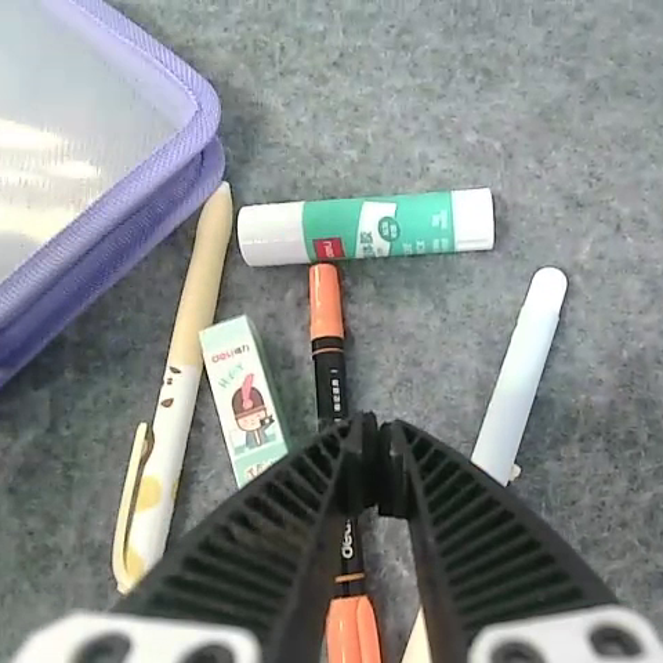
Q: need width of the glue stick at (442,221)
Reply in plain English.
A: 0.7 inches wide.
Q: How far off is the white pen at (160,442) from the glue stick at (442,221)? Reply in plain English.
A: Roughly 4.3 inches in a straight line.
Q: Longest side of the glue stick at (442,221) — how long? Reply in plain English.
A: around 3.2 inches
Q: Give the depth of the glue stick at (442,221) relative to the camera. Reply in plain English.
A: Roughly 7.7 inches.
